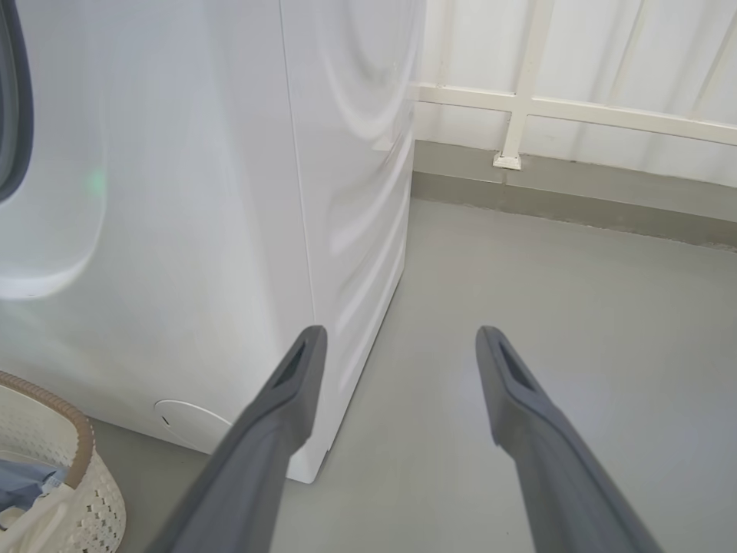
Input: What is the distance between the camera and the surface at (159, 84)?
A) 9.0 centimeters
B) 5.2 centimeters
C) 15.7 centimeters
Output: C) 15.7 centimeters
Input: What is the distance between the camera and the surface at (147, 131)?
A) 8.8 centimeters
B) 17.3 centimeters
Output: B) 17.3 centimeters
Input: What is the distance between the camera and the surface at (357, 91)?
A) 27.8 centimeters
B) 19.3 centimeters
Output: A) 27.8 centimeters
